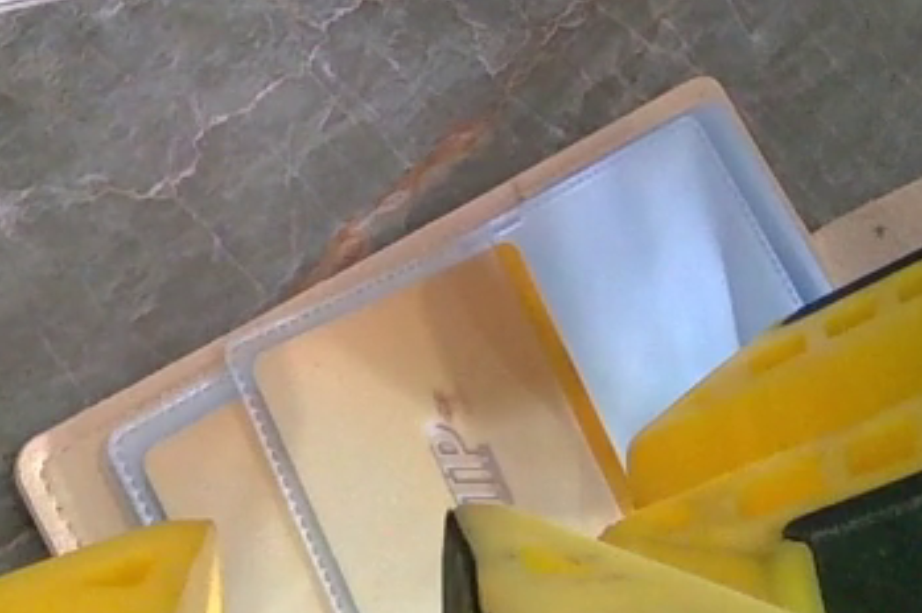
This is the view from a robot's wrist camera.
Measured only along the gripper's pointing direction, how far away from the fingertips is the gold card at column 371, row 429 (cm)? 6.5 cm.
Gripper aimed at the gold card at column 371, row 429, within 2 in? Yes.
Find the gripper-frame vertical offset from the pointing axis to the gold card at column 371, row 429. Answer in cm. Down by 3.7 cm.
